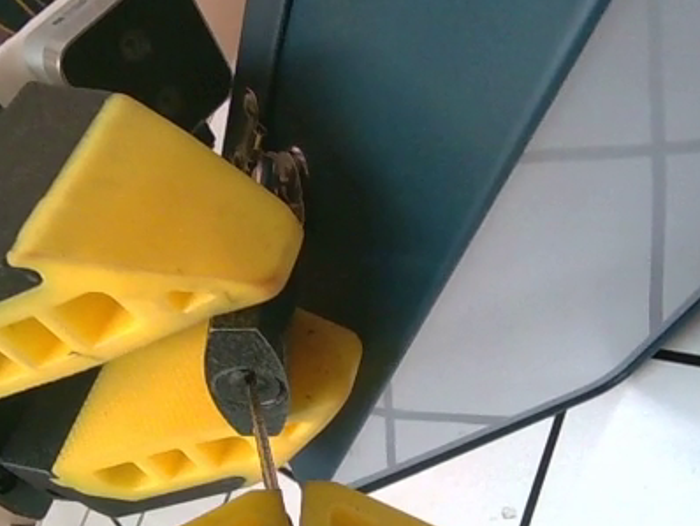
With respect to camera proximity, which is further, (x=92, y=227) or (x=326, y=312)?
(x=326, y=312)

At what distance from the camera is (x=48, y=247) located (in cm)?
9.1

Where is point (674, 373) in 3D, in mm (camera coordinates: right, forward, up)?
(107, 240, -37)

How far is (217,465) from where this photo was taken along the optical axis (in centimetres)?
13.4

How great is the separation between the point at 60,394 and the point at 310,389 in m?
0.056

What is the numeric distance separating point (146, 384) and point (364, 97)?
0.230 feet

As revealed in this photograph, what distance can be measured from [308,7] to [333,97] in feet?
0.050

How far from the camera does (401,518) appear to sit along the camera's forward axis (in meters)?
0.080

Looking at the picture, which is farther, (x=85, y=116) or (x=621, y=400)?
(x=621, y=400)

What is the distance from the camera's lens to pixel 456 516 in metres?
0.281

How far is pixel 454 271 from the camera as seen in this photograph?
0.391 ft

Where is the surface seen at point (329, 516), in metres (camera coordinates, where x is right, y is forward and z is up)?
(-0.002, 0.081, -0.030)

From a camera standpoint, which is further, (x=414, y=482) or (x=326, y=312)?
(x=414, y=482)

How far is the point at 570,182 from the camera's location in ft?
0.388

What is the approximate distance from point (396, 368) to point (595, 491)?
5.63 inches

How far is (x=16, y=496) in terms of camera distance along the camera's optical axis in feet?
0.481

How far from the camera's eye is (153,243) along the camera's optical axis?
96 millimetres

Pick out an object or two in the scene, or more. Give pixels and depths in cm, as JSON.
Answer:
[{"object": "blue painted tin box", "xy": [454, 106], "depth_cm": 10.0}]
